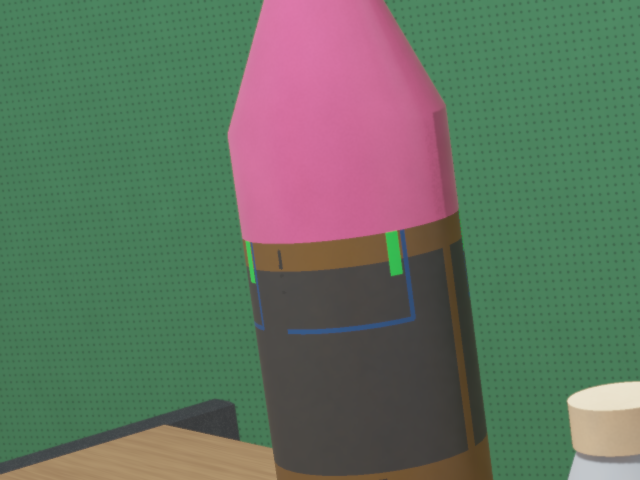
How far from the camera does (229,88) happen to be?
10.563 feet

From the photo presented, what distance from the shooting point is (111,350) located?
3.440 m

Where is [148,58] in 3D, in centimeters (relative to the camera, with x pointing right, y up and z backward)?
(-30.4, 32.2, -328.2)

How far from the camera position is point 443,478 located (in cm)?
62.5

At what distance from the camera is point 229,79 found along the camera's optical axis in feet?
10.551

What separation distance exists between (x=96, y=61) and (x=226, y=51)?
270 millimetres

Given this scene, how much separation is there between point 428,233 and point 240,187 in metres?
0.066

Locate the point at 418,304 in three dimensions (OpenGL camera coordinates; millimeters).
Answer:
(33, -21, -616)

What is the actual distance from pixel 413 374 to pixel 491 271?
2.459 m

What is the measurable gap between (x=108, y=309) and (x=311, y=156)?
9.355ft

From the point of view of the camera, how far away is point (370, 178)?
60.6cm

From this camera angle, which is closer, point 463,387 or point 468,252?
point 463,387

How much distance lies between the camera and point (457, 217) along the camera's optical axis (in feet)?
2.082

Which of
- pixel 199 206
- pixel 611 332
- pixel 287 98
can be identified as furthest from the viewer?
pixel 199 206

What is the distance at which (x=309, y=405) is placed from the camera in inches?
24.52

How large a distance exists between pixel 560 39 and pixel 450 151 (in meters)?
2.340

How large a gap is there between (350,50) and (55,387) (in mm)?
2970

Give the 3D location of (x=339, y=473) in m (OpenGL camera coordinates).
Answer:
(0.007, -0.078, -0.622)

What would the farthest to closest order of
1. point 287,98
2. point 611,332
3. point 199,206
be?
point 199,206, point 611,332, point 287,98

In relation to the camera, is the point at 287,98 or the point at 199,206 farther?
the point at 199,206

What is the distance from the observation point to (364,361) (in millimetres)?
613

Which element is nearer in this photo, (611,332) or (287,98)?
(287,98)

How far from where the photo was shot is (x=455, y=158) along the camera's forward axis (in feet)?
10.017
